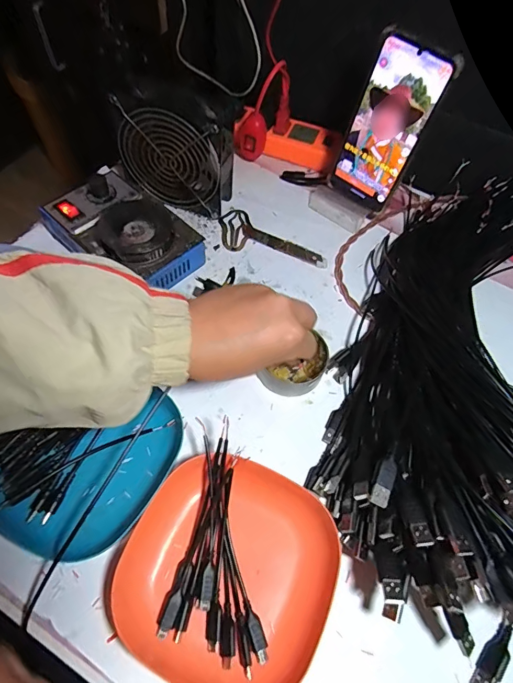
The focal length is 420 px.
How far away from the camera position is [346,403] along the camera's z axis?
377 mm

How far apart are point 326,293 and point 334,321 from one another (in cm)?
3.5

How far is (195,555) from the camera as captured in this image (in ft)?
0.994

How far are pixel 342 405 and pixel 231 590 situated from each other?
17.4cm

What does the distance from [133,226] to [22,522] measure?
26.8 cm

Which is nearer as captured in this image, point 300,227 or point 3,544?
point 3,544

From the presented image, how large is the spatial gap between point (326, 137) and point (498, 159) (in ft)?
0.674

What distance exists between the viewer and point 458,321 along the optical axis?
0.364m

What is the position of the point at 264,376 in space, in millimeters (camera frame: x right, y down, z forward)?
(7, 33, 389)

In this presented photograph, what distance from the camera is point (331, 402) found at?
1.259ft

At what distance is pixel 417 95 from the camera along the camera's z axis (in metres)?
0.396

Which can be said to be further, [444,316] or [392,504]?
[444,316]

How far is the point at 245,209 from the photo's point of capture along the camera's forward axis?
50.3 cm

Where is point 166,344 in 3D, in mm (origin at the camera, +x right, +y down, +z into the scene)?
(-56, 2, 263)

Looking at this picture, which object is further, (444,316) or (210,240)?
(210,240)

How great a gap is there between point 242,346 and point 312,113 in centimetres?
39.6

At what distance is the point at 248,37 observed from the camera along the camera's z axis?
51.5 centimetres

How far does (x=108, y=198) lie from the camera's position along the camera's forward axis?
0.440m

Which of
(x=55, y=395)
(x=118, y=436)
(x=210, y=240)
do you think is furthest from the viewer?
(x=210, y=240)

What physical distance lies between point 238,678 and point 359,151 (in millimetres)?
483

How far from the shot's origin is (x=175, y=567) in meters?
0.303

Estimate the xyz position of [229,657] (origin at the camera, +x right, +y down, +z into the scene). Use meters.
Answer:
(-0.018, 0.209, 0.277)

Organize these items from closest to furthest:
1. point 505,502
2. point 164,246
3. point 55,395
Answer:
point 55,395, point 505,502, point 164,246
